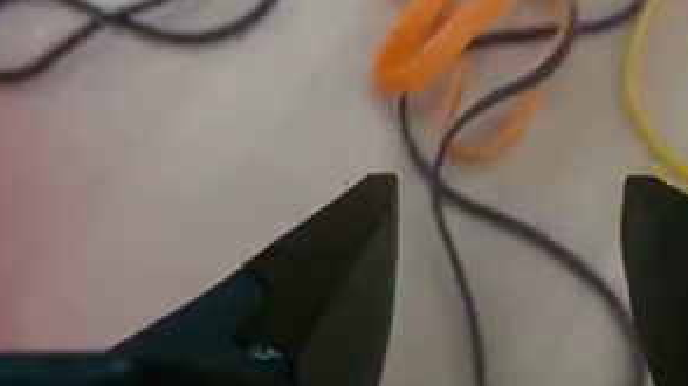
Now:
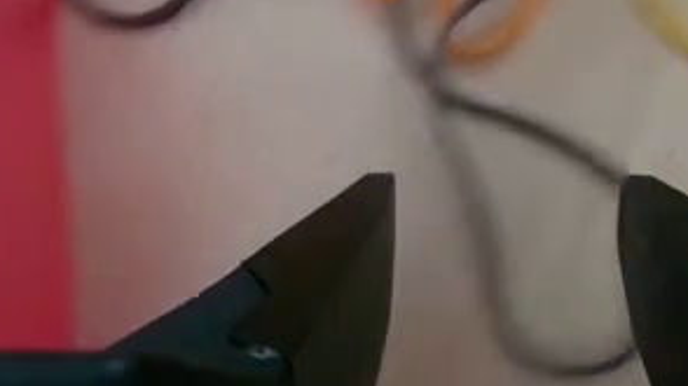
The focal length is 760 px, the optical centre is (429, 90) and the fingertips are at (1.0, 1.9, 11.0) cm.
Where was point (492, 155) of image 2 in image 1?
[486, 255]
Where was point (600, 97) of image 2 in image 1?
[585, 206]
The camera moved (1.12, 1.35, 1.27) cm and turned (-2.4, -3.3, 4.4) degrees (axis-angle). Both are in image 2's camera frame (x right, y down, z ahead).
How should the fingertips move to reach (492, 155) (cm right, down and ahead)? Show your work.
In image 1: (486, 255)
Lens distortion: small
Corrected for the turn = (486, 255) rotated by (2.4, 3.3, -4.4) degrees = (541, 216)
Parallax in y = 216 - 155 = 61 px
Pixels from centre = 216 - 90 = 126 px
Depth = (focal length × move down - pixels from centre × move ahead) / parallax = (760 × 1.35 - 126 × 1.27) / 61 = (1026 - 160.02) / 61 = 865.98 / 61 = 14.2 cm
Right of the camera = (x - centre x) × depth / focal length = (492 - 429) × 14.2 / 760 = 1.2 cm
Down from the camera = (y - centre y) × depth / focal length = (155 - 90) × 14.2 / 760 = 1.2 cm
From the fingertips = (right, down, depth) - fingertips = (1.2, 1.2, 14.2) - (1.0, 1.9, 11.0) = (0.2, -0.7, 3.2) cm
Between the fingers? no
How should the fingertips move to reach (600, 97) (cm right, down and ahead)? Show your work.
In image 1: (585, 206)
Lens distortion: small
Corrected for the turn = (585, 206) rotated by (2.4, 3.3, -4.4) degrees = (638, 161)
Parallax in y = 161 - 97 = 64 px
Pixels from centre = 161 - 90 = 71 px
Depth = (focal length × move down - pixels from centre × move ahead) / parallax = (760 × 1.35 - 71 × 1.27) / 64 = (1026 - 90.17) / 64 = 935.83 / 64 = 14.6 cm
Right of the camera = (x - centre x) × depth / focal length = (600 - 429) × 14.6 / 760 = 3.3 cm
Down from the camera = (y - centre y) × depth / focal length = (97 - 90) × 14.6 / 760 = 0.1 cm
From the fingertips = (right, down, depth) - fingertips = (3.3, 0.1, 14.6) - (1.0, 1.9, 11.0) = (2.3, -1.8, 3.6) cm
Between the fingers? no
